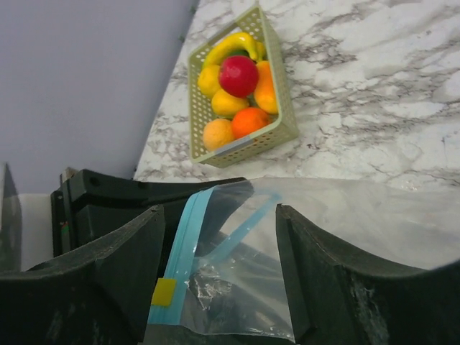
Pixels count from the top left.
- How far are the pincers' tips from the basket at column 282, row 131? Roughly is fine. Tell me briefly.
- The fingertips are 37 cm from the basket at column 282, row 131.
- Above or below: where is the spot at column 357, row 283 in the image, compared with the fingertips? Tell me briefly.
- In the image, the spot at column 357, row 283 is below the fingertips.
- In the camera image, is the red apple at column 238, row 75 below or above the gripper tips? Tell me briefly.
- In the camera image, the red apple at column 238, row 75 is above the gripper tips.
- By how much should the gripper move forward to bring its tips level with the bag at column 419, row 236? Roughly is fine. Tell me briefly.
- Around 9 cm to go.
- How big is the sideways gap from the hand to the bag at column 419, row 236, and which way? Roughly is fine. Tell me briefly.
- From here, 25 cm right.
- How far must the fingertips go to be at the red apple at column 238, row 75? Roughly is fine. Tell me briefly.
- Distance is 41 cm.
